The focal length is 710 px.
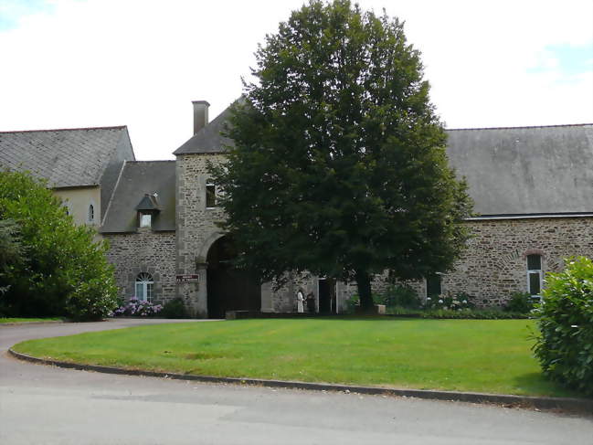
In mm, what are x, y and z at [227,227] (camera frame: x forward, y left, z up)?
(26611, 2574, -206)

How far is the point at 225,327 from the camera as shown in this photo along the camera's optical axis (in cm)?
1799

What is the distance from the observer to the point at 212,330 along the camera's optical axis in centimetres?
1716

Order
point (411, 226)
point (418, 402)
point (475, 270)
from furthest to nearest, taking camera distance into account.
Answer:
1. point (475, 270)
2. point (411, 226)
3. point (418, 402)

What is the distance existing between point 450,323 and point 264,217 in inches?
327

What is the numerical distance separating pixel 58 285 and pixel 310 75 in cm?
1173

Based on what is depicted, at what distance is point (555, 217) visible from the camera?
103ft

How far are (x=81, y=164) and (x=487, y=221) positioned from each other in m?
20.4

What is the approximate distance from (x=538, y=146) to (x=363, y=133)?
13633mm

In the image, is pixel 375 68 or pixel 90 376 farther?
pixel 375 68

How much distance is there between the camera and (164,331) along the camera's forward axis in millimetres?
17658

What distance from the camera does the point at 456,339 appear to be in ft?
46.2

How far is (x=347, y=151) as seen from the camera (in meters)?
24.0

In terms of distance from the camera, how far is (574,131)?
34.6 metres

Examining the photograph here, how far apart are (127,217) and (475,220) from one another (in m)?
16.8

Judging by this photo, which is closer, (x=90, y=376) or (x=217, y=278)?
(x=90, y=376)

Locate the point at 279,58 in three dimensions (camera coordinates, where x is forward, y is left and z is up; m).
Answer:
(25.66, 0.63, 5.96)

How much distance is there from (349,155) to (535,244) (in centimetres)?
1252

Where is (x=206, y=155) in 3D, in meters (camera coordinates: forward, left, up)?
(34.22, 4.37, 3.22)

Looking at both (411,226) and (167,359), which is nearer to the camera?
(167,359)

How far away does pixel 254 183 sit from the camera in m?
24.7

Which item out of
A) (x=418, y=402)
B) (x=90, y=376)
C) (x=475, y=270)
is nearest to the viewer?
(x=418, y=402)

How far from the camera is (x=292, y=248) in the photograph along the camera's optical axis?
23.7 meters
